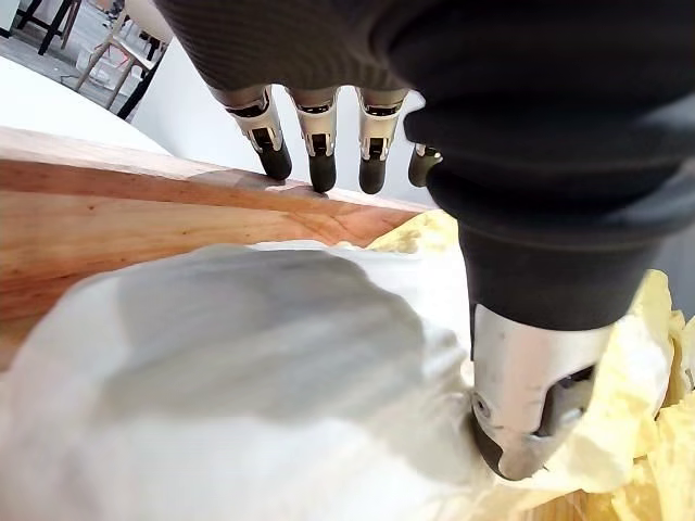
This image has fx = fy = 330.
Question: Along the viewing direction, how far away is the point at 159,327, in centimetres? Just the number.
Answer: 8.6

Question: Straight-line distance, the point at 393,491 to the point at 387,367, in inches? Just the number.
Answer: 1.3

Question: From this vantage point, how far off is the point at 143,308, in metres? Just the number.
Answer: 0.088

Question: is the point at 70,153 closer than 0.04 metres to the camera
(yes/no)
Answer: no

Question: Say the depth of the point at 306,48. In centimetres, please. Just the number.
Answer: 7.0

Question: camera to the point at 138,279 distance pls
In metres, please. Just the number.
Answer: 0.094

